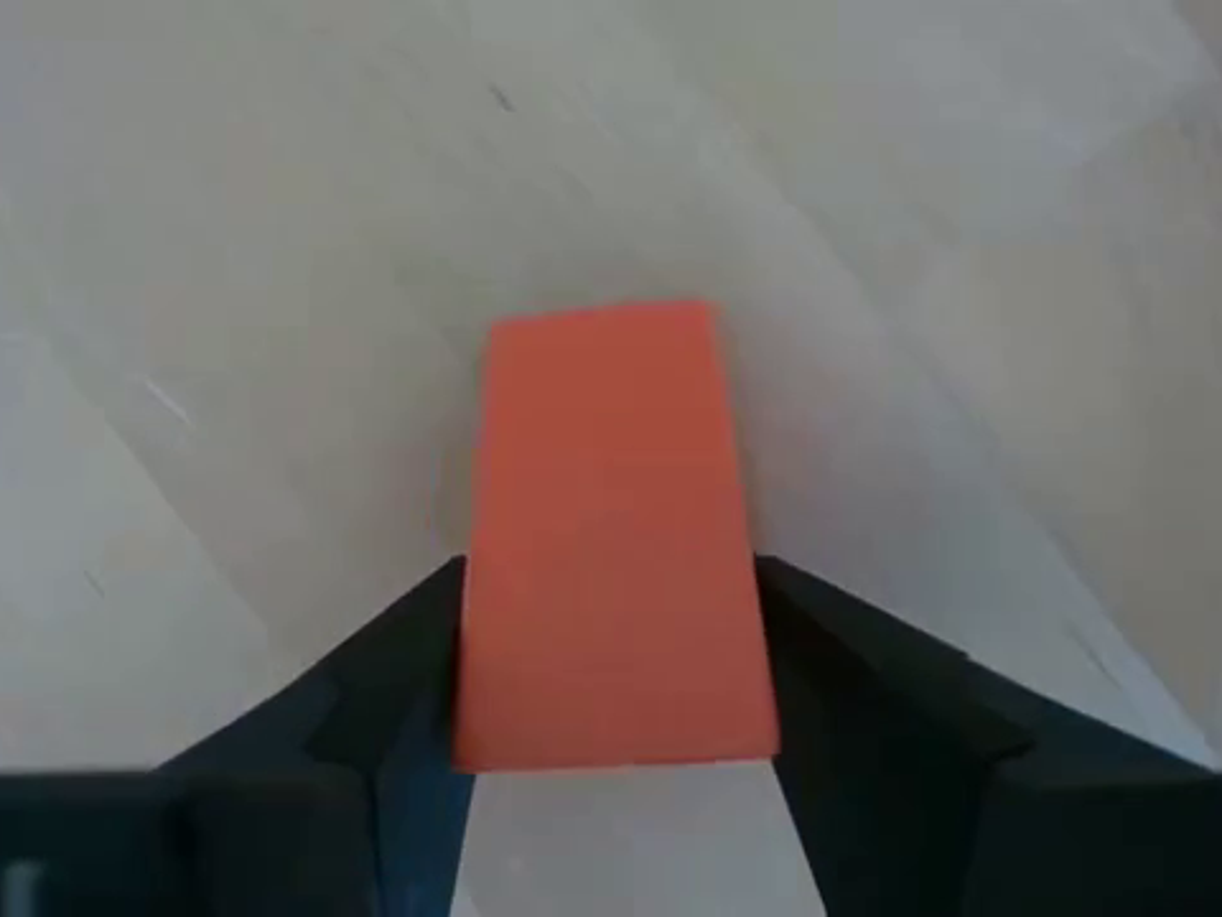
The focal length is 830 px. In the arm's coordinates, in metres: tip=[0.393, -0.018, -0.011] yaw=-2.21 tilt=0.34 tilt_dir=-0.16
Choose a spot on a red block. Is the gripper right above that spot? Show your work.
Red block: at (619, 513)
Going straight down, the gripper lands at: (635, 596)
Error right in the image: about 0.000 m
Error up in the image: about 0.014 m
Image right, in the arm's axes = (cos(yaw), sin(yaw)) = (cos(-2.21), sin(-2.21)) = (-0.597, -0.803)
Image up, in the arm's axes = (-sin(yaw), cos(yaw)) = (0.803, -0.597)
Move = error right * image right + error up * image up = 0.000 * (-0.597, -0.803) + 0.014 * (0.803, -0.597) = (0.011, -0.008) m
Goal = tip + move = (0.393, -0.018) + (0.011, -0.008) = (0.404, -0.026) m
Distance to move = sqrt(0.011^2 + (-0.008)^2) = 0.014 m
Lined up (within 0.02 m)? 0.014 < 0.02, so yes
